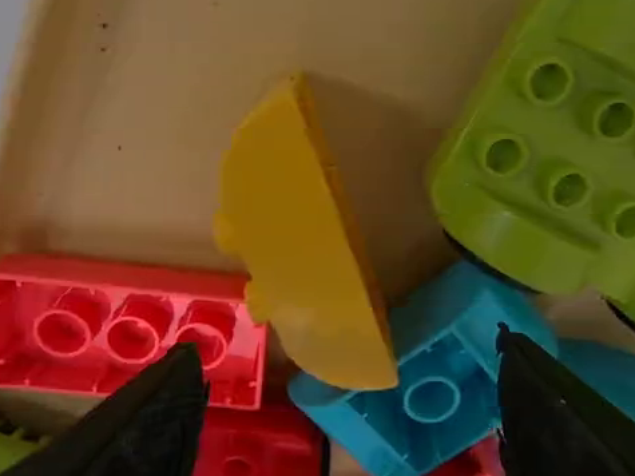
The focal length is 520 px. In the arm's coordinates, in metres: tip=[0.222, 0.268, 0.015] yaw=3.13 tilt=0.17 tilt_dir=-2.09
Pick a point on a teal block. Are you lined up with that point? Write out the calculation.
Teal block: pixel (445, 384)
Spot straight below the gripper: (348, 335)
Gap right in the image ≈ 0.024 m
Gap up in the image ≈ -0.023 m
Image right, in the arm's axes = (cos(yaw), sin(yaw)) = (cos(3.13), sin(3.13)) = (-1.000, 0.012)
Image up, in the arm's axes = (-sin(yaw), cos(yaw)) = (-0.012, -1.000)
Move = gap right · image right + gap up · image up = 0.024 · (-1.000, 0.012) + (-0.023) · (-0.012, -1.000) = (-0.024, 0.023) m
Target = tip + move = (0.222, 0.268) + (-0.024, 0.023) = (0.198, 0.291) m
Length of the move = √((-0.024)² + 0.023²) = 0.033 m
Lined up (within 0.02 m)? 0.033 ≥ 0.02, so no
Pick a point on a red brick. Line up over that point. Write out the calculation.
Red brick: pixel (131, 318)
Spot straight below the gripper: (348, 335)
Gap right in the image ≈ -0.049 m
Gap up in the image ≈ -0.006 m (measured in the arm's xy plane; from this camera angle, the point appears above the landing spot)
Image right, in the arm's axes = (cos(yaw), sin(yaw)) = (cos(3.13), sin(3.13)) = (-1.000, 0.012)
Image up, in the arm's axes = (-sin(yaw), cos(yaw)) = (-0.012, -1.000)
Move = gap right · image right + gap up · image up = -0.049 · (-1.000, 0.012) + (-0.006) · (-0.012, -1.000) = (0.049, 0.005) m
Target = tip + move = (0.222, 0.268) + (0.049, 0.005) = (0.271, 0.273) m
Length of the move = √(0.049² + 0.005²) = 0.049 m
Already lined up (within 0.02 m)? 0.049 ≥ 0.02, so no
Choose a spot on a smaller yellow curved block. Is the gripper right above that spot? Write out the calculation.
Smaller yellow curved block: pixel (305, 252)
Spot straight below the gripper: (348, 335)
Gap right in the image ≈ -0.007 m
Gap up in the image ≈ 0.019 m
Image right, in the arm's axes = (cos(yaw), sin(yaw)) = (cos(3.13), sin(3.13)) = (-1.000, 0.012)
Image up, in the arm's axes = (-sin(yaw), cos(yaw)) = (-0.012, -1.000)
Move = gap right · image right + gap up · image up = -0.007 · (-1.000, 0.012) + 0.019 · (-0.012, -1.000) = (0.007, -0.019) m
Target = tip + move = (0.222, 0.268) + (0.007, -0.019) = (0.229, 0.249) m
Length of the move = √(0.007² + (-0.019)²) = 0.02025 m
Lined up (within 0.02 m)? 0.02025 ≥ 0.02, so no
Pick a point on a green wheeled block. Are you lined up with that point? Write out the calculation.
Green wheeled block: pixel (606, 143)
Spot straight below the gripper: (348, 335)
Gap right in the image ≈ 0.053 m
Gap up in the image ≈ 0.037 m
Image right, in the arm's axes = (cos(yaw), sin(yaw)) = (cos(3.13), sin(3.13)) = (-1.000, 0.012)
Image up, in the arm's axes = (-sin(yaw), cos(yaw)) = (-0.012, -1.000)
Move = gap right · image right + gap up · image up = 0.053 · (-1.000, 0.012) + 0.037 · (-0.012, -1.000) = (-0.053, -0.036) m
Target = tip + move = (0.222, 0.268) + (-0.053, -0.036) = (0.169, 0.232) m
Length of the move = √((-0.053)² + (-0.036)²) = 0.064 m
Lined up (within 0.02 m)? 0.064 ≥ 0.02, so no
